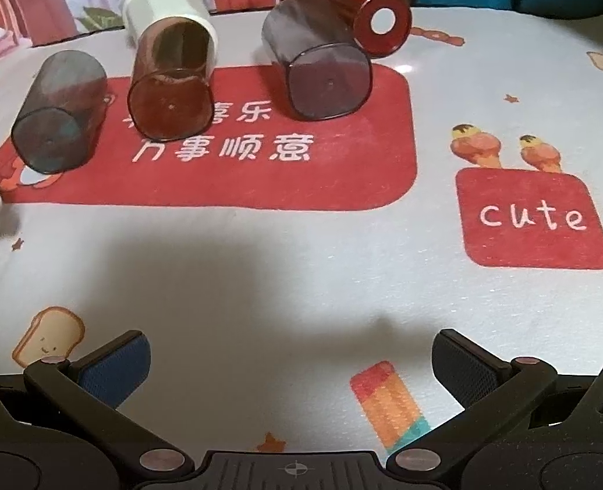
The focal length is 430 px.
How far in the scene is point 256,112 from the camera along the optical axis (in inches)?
12.51

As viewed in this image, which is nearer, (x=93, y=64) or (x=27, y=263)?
(x=27, y=263)

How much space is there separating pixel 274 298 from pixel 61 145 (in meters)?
0.208

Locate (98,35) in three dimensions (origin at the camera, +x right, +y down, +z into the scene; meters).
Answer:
(-0.295, -0.300, 0.522)

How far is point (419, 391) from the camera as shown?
17.7 centimetres

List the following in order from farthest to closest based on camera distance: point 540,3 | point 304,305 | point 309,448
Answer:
point 540,3 → point 304,305 → point 309,448

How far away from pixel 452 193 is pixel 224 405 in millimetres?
172

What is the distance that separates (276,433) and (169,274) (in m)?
0.106

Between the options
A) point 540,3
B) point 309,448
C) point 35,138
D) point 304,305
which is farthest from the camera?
point 540,3

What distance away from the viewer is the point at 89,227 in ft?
0.854

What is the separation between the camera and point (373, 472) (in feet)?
0.179

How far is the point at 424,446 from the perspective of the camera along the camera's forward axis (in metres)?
0.060

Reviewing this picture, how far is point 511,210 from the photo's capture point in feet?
0.758

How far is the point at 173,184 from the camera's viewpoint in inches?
10.85

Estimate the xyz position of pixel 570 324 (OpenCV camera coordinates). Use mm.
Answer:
(134, 41, 183)

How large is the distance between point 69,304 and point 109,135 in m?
0.164

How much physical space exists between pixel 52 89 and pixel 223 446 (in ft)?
0.949

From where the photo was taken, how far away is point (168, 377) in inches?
7.63

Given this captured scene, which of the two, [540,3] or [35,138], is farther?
[540,3]

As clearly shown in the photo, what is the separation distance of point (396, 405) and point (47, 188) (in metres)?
0.288

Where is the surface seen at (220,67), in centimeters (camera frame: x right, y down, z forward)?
(-7.7, -16.6, 37.6)

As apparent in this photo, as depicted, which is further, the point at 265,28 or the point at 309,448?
the point at 265,28

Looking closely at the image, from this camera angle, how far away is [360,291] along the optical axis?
21.2cm
